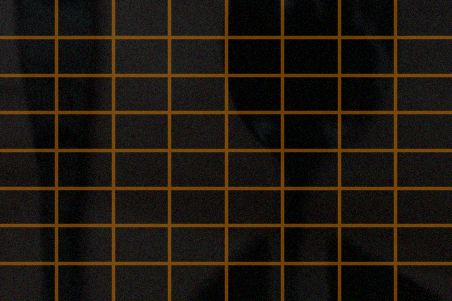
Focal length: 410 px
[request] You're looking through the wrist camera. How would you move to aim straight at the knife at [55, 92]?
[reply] left by 7 cm, up by 4 cm
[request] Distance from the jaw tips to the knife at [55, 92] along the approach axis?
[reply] about 2 cm
